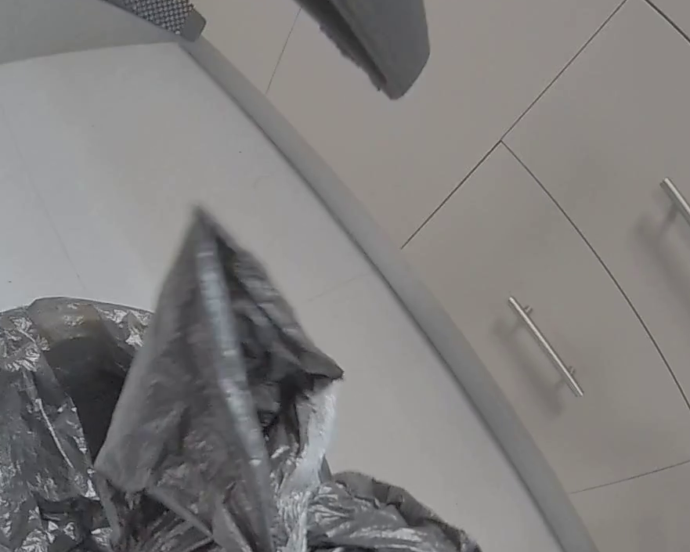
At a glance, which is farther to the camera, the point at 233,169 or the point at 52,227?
the point at 233,169

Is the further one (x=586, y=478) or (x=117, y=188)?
(x=117, y=188)

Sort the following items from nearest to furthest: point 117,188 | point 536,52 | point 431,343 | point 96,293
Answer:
point 536,52
point 96,293
point 117,188
point 431,343

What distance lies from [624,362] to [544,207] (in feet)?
0.680

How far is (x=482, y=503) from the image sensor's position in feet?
1.916

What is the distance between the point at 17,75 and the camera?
24.91 inches

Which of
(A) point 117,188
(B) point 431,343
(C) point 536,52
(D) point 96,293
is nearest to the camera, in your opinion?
(C) point 536,52

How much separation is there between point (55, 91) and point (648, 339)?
40.37 inches

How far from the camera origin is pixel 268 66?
2.258 ft

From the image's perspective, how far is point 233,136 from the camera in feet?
2.587

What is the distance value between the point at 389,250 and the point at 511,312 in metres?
0.255

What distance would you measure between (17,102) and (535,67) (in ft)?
2.708

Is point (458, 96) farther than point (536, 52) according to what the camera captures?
Yes

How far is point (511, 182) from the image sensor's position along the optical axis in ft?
1.599

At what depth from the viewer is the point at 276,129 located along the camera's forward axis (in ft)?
2.670

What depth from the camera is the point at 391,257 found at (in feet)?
2.384

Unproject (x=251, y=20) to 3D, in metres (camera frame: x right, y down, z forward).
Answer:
(-0.151, -0.463, 0.673)

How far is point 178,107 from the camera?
0.770 m

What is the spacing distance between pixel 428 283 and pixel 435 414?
0.699 ft

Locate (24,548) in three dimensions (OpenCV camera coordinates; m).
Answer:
(-0.154, 0.128, 0.129)

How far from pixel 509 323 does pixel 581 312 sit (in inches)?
3.96

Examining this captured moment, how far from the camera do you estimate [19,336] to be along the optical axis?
0.624ft

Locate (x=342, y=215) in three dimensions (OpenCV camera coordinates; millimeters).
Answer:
(-2, -113, 773)
